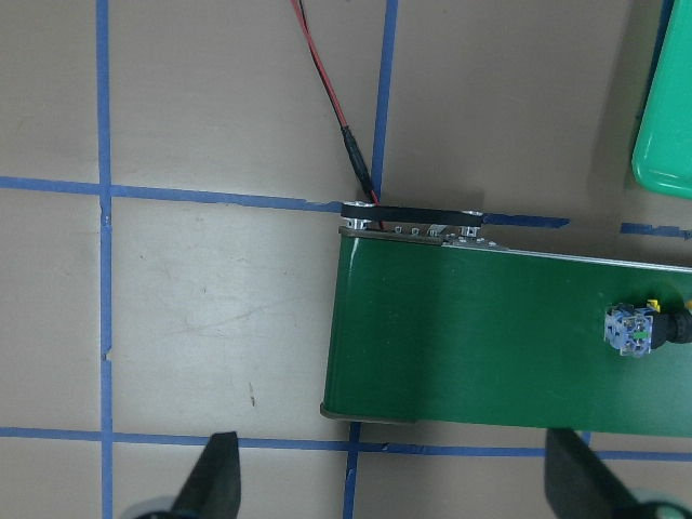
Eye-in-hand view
Operator: How far off is the surface at column 502, row 88 from whoever took this picture?
Robot: Somewhere near 45 centimetres.
Operator: distance camera the surface at column 202, row 481
Robot: The camera is 12 centimetres from the surface at column 202, row 481.
Operator: For the surface at column 452, row 429 and the surface at column 101, row 69, how much farther from the camera is the first?
Robot: By about 9 centimetres.
Operator: Given 20 centimetres, is the surface at column 189, row 140 nearer the camera than that? Return a boolean.
Robot: false
Operator: Is the gap between the camera and the surface at column 263, row 478 smaller than 90 centimetres? Return a boolean.
Robot: true
Operator: i need the depth for the surface at column 554, row 41
Robot: 44 centimetres from the camera.
Operator: Measure the straight-line distance from the surface at column 263, row 478 to the surface at column 554, row 41.
Robot: ~49 centimetres
